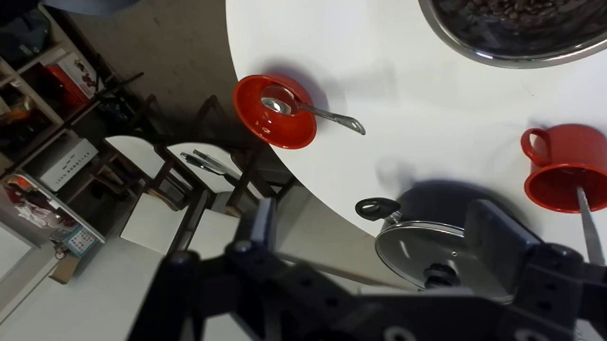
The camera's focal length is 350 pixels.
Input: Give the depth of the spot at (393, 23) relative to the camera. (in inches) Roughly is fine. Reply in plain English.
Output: The estimated depth of the spot at (393, 23) from the camera is 18 inches.
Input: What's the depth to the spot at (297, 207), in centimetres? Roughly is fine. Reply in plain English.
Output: The distance from the camera to the spot at (297, 207) is 199 centimetres.
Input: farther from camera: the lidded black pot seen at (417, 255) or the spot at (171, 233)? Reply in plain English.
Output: Of the two, the lidded black pot seen at (417, 255) and the spot at (171, 233), the farther is the spot at (171, 233).
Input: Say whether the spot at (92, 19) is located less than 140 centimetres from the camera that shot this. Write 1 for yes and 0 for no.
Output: 0
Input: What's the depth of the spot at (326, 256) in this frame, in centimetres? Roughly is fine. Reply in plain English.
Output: The distance between the lens and the spot at (326, 256) is 170 centimetres.
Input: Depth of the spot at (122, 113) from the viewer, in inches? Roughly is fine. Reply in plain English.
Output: Seen from the camera, the spot at (122, 113) lies at a depth of 80 inches.
